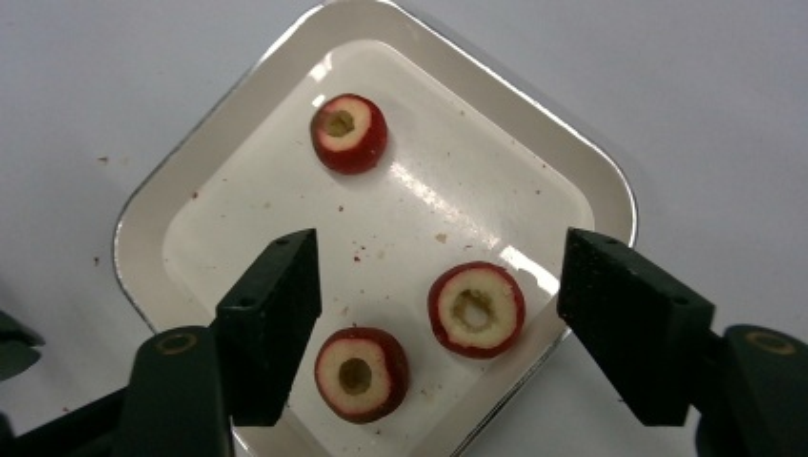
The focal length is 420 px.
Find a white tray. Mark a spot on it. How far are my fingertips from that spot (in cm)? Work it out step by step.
Where the fingertips would meet: pixel (436, 252), depth ≈ 11.2 cm
White tray: pixel (488, 178), depth ≈ 15.4 cm
Forward = object depth - fingertip depth = 15.4 - 11.2 = 4.2 cm
Right of the fingertips ≈ 2.3 cm
Down from the fingertips ≈ -2.5 cm
Distance = √(forward² + right² + down²) = √(4.2² + 2.3² + (-2.5)²) = 5.4 cm
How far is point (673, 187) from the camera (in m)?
0.145
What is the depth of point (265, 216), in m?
0.167
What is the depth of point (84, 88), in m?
0.202
